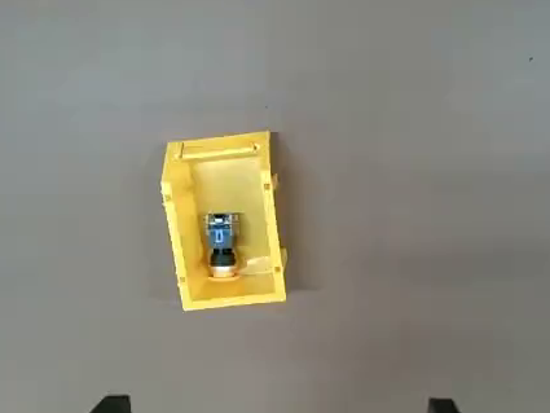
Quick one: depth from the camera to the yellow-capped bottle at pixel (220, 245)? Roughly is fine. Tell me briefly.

I'd say 57cm.

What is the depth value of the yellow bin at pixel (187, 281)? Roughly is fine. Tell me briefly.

It's roughly 53cm from the lens.

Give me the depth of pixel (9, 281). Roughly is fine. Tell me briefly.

Roughly 64cm.

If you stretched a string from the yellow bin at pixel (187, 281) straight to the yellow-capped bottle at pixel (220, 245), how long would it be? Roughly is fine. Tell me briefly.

My estimate is 6cm.

